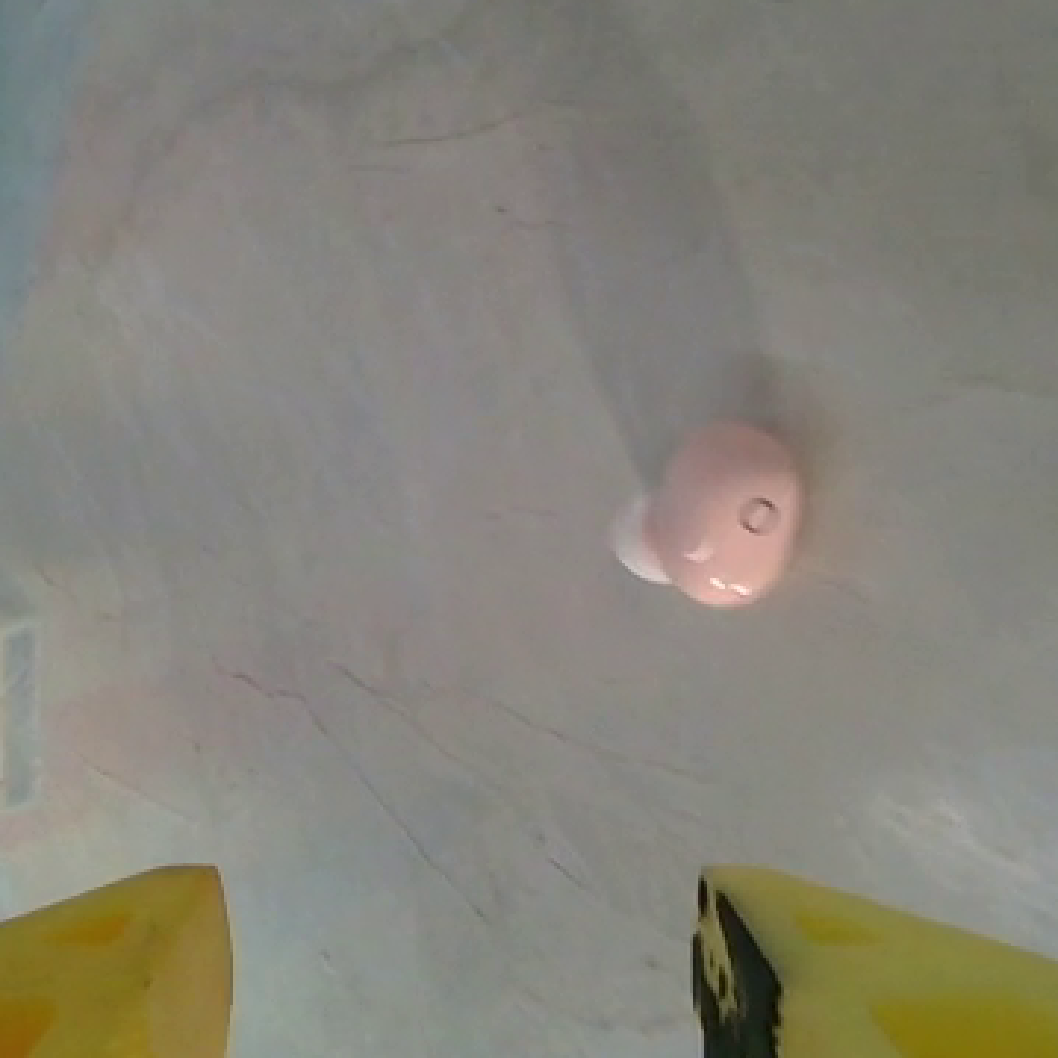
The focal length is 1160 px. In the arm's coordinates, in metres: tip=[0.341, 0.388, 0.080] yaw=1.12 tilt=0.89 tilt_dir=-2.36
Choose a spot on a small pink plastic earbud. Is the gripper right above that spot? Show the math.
Small pink plastic earbud: at (711, 537)
Where the gripper would land: (882, 717)
Offset right in the image: about -0.016 m
Offset up in the image: about 0.021 m
Image right, in the arm's axes = (cos(yaw), sin(yaw)) = (cos(1.12), sin(1.12)) = (0.436, 0.900)
Image up, in the arm's axes = (-sin(yaw), cos(yaw)) = (-0.900, 0.436)
Move = offset right * image right + offset up * image up = -0.016 * (0.436, 0.900) + 0.021 * (-0.900, 0.436) = (-0.026, -0.005) m
New position = tip + move = (0.341, 0.388) + (-0.026, -0.005) = (0.315, 0.383) m
Distance to move = sqrt((-0.026)^2 + (-0.005)^2) = 0.026 m
Lined up (within 0.02 m)? 0.026 >= 0.02, so no
